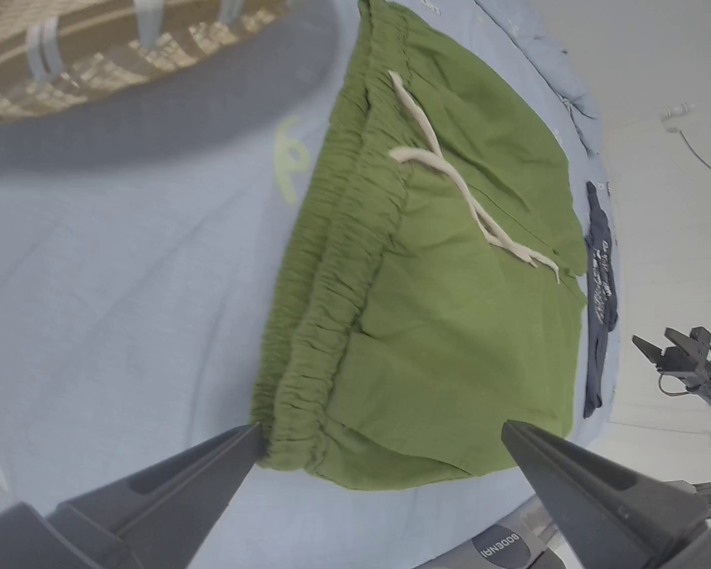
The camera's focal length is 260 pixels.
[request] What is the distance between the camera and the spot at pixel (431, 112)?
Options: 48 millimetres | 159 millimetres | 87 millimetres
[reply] 159 millimetres
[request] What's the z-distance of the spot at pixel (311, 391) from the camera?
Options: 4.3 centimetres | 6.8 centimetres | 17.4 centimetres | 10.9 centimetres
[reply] 10.9 centimetres
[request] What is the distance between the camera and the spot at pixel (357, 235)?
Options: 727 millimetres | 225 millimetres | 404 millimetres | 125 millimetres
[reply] 125 millimetres
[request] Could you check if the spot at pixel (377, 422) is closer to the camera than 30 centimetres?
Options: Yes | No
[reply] Yes
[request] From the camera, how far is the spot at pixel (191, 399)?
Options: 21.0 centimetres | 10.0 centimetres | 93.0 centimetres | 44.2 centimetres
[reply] 10.0 centimetres
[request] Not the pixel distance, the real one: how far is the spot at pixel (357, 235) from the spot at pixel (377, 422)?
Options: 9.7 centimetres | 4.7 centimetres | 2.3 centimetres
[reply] 9.7 centimetres
